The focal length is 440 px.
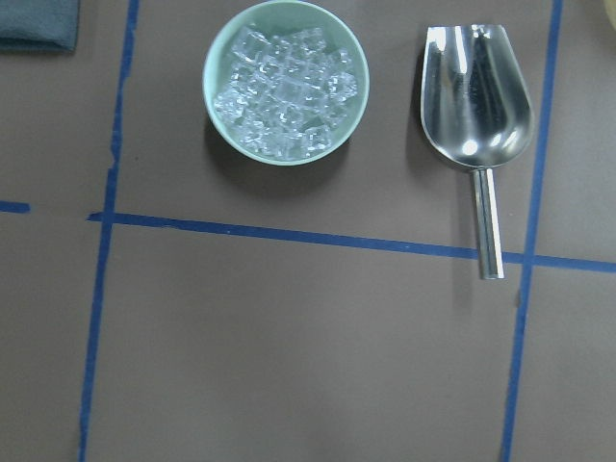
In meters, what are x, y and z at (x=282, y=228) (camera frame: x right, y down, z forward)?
(-0.025, -0.001, 0.421)

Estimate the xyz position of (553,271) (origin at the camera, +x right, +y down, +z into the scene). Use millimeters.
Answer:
(237, 41, 430)

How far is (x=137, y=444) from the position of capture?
1.371ft

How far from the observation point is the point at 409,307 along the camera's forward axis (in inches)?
16.74

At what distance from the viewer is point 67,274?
41.5 centimetres

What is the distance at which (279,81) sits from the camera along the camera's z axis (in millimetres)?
386

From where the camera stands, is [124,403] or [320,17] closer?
[320,17]

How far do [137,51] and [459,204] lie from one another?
1.105 ft

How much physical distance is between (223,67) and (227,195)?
0.11 metres

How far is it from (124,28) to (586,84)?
44.5cm

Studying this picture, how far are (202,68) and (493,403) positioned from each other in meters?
0.42

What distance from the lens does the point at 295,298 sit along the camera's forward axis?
0.42m

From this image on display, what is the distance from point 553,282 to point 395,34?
0.930 ft

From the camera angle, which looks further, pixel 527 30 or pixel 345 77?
pixel 527 30

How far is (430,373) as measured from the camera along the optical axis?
0.43 m

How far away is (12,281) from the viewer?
0.41 metres

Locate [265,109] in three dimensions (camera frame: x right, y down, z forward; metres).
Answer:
(-0.038, -0.104, 0.385)

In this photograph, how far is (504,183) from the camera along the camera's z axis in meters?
0.43

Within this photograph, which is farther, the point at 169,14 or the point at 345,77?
the point at 169,14

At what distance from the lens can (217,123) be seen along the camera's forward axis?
362mm

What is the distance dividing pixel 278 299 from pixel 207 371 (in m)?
0.10
